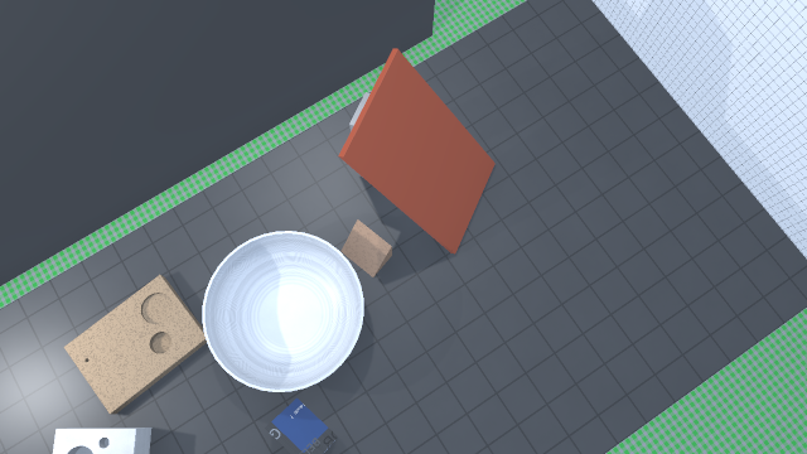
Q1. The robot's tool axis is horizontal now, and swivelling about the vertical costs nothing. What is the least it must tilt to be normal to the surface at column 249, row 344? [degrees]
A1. 58

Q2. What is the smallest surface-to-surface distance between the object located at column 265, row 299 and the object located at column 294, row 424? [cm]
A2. 3.1

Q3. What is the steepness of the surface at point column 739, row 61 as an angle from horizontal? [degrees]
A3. 90

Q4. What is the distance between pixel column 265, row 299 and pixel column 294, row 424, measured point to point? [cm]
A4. 15.4

